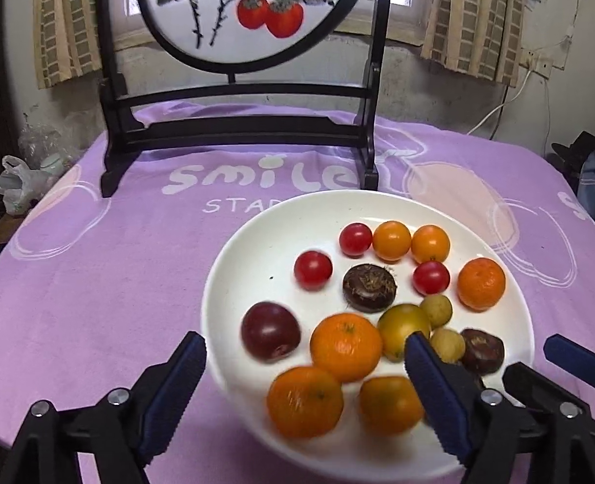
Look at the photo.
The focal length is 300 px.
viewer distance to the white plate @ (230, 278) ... 222 mm
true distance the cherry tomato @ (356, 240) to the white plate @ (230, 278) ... 109 mm
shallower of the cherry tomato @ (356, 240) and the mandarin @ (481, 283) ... The mandarin
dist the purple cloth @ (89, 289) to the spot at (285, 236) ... 193 mm
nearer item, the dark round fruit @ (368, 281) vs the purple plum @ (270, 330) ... The purple plum
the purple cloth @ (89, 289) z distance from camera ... 229 mm
